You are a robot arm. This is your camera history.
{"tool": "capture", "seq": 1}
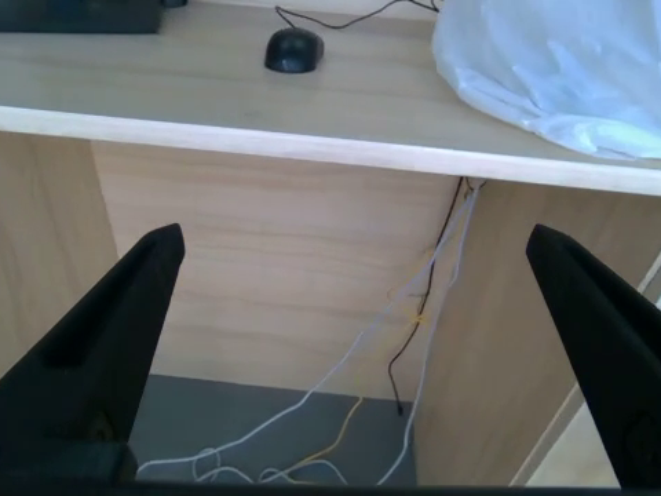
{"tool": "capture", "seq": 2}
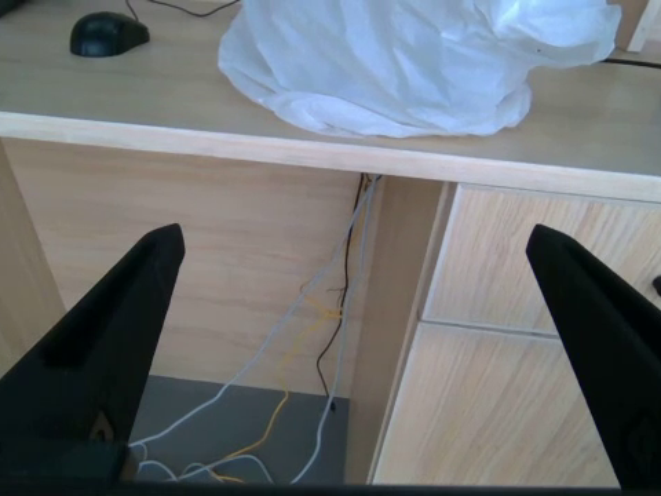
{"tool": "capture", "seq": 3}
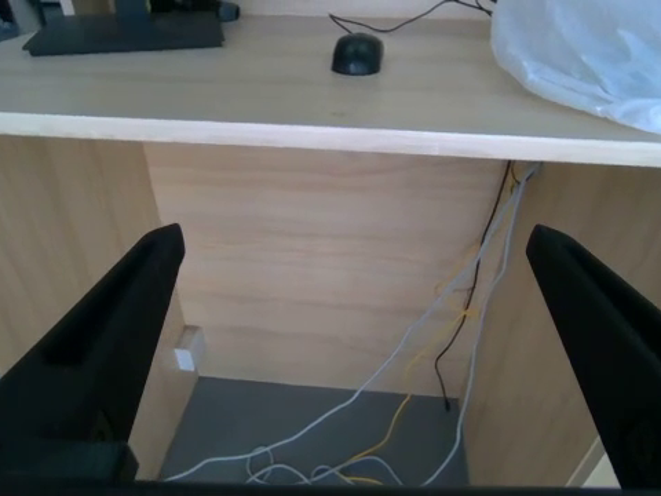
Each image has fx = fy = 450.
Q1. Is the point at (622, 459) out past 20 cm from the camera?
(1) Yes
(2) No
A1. 2

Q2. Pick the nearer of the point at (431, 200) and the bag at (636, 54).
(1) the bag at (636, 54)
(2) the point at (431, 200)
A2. 1

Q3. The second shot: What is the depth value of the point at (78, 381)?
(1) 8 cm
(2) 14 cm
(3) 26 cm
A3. 1

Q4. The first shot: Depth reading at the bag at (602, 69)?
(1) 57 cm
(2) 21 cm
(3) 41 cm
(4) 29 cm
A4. 4

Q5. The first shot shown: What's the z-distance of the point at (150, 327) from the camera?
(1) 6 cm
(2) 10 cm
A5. 2

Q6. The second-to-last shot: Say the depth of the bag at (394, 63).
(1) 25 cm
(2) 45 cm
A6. 1

